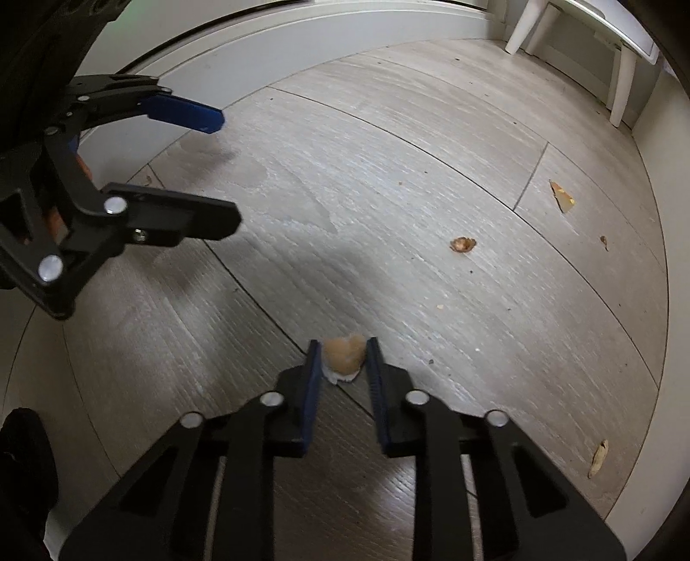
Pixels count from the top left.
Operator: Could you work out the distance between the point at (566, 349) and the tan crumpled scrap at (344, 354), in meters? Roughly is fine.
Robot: 0.15 meters
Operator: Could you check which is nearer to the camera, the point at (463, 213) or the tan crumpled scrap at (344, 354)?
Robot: The tan crumpled scrap at (344, 354)
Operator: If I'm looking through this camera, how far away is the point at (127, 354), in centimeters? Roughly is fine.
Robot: 14 centimeters
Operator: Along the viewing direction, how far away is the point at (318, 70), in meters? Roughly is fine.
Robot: 0.26 meters
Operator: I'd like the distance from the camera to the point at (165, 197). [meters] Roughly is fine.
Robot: 0.07 meters
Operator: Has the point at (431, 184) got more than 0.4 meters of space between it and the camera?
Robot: No
